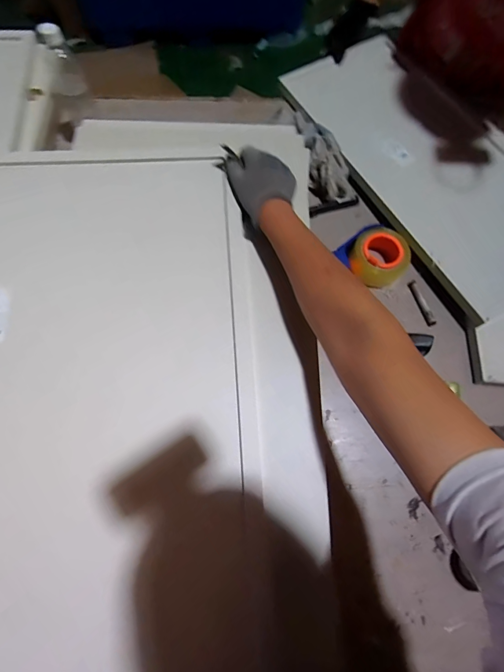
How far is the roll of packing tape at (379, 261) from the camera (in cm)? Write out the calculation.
Edge pixels: (348, 258), (411, 258)
Real size ≈ 11.7 cm
Apparent size = 411 - 348 = 63 px
Focal length ≈ 340 px
Distance from the camera = focal length × real size / apparent size = 340 × 11.7 / 63 = 63.1 cm
